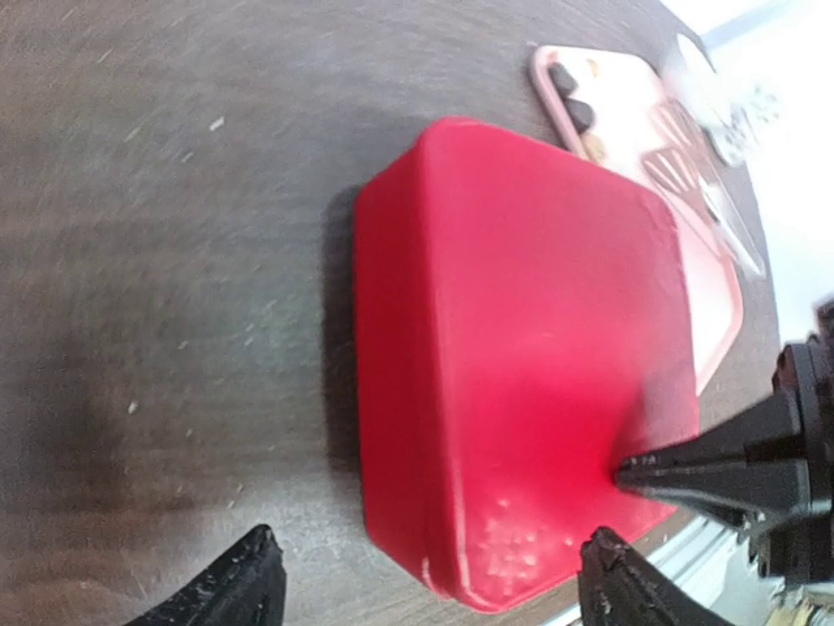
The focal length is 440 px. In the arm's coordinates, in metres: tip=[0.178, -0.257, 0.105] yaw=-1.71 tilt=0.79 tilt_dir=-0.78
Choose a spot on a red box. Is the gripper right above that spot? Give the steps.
Red box: pixel (525, 333)
Where the gripper would land: (313, 485)
Offset right in the picture: about 0.056 m
Offset up in the picture: about 0.062 m
Picture right, in the arm's axes = (cos(yaw), sin(yaw)) = (cos(-1.71), sin(-1.71)) = (-0.139, -0.990)
Picture up, in the arm's axes = (-sin(yaw), cos(yaw)) = (0.990, -0.139)
Move = offset right * picture right + offset up * picture up = 0.056 * (-0.139, -0.990) + 0.062 * (0.990, -0.139) = (0.054, -0.064) m
Target = tip + move = (0.178, -0.257) + (0.054, -0.064) = (0.232, -0.321) m
Distance to move = sqrt(0.054^2 + (-0.064)^2) = 0.084 m
Lined up (within 0.02 m)? 0.084 >= 0.02, so no
